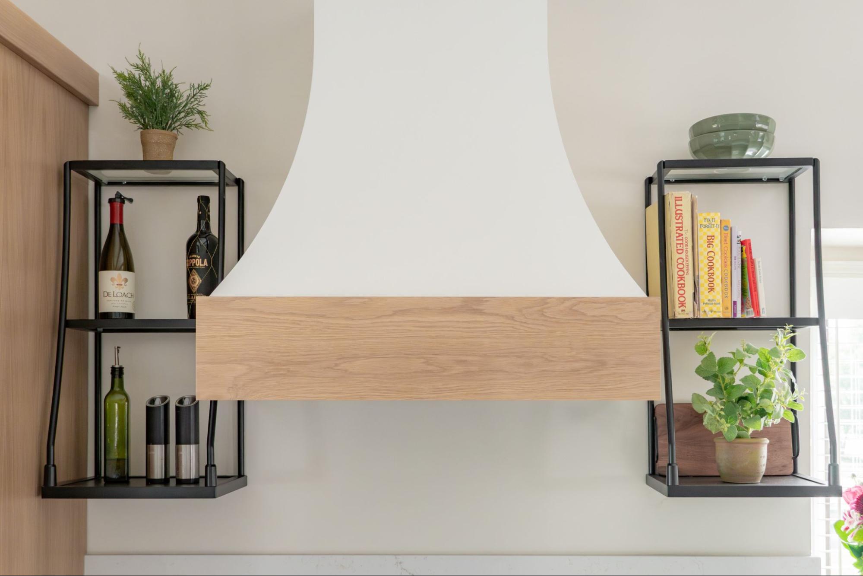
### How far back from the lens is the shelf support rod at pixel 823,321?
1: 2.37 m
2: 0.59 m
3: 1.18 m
1

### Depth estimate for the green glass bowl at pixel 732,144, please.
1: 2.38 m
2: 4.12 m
1

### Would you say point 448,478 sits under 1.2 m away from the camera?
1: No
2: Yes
1

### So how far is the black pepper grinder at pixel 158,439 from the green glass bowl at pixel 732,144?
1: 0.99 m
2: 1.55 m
2

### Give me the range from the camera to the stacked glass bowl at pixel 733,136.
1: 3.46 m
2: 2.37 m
2

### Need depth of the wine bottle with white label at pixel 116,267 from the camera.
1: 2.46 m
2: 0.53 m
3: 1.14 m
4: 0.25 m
1

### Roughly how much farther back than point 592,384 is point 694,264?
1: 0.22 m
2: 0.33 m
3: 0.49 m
2

